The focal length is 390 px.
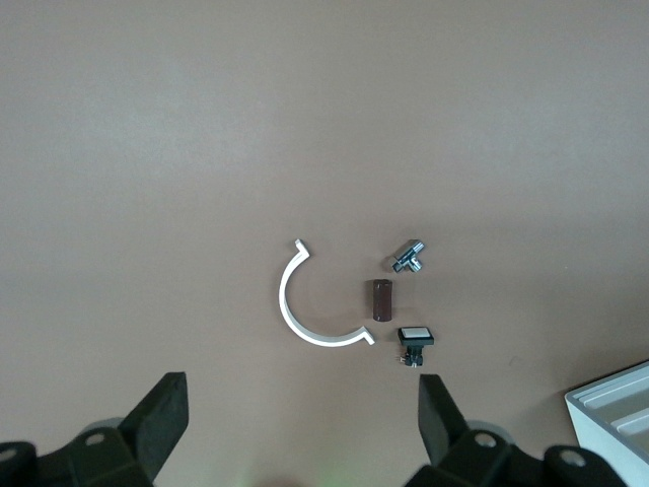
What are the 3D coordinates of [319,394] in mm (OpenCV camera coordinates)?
(-13, 244, 654)

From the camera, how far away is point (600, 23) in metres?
0.56

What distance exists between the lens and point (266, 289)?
616 millimetres

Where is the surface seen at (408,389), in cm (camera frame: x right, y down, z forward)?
(13.5, 23.8, 66.0)

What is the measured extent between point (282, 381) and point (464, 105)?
0.52 meters

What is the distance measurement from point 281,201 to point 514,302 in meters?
0.41

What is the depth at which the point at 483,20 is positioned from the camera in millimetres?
556

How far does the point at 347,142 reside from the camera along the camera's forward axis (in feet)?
1.90

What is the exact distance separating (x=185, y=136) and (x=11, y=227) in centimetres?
29.5

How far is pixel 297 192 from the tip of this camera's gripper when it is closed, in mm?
451

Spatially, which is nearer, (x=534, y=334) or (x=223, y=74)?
(x=223, y=74)

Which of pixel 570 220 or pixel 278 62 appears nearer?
pixel 278 62

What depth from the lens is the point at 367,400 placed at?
66.0cm

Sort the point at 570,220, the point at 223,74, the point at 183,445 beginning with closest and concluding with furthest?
the point at 223,74 → the point at 570,220 → the point at 183,445

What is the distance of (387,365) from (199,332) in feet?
1.02

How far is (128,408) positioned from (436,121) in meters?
0.67

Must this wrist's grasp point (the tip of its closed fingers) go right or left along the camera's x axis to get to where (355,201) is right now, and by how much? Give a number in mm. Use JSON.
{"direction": "right", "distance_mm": 52}

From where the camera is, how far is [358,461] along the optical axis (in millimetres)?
681

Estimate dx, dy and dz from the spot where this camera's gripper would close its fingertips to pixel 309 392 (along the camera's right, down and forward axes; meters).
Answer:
(-0.019, 0.178, 0.488)

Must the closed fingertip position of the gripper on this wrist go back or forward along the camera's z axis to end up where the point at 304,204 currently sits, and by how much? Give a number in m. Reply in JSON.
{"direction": "forward", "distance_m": 0.429}

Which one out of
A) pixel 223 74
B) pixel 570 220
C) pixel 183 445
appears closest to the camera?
pixel 223 74

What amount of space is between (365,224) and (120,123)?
15.19 inches

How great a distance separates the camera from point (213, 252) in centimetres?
60.1

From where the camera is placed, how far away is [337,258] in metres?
0.61

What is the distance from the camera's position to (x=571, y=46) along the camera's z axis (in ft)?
1.86

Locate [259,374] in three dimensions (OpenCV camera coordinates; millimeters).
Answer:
(-112, 208, 642)

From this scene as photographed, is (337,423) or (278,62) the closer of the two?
(278,62)
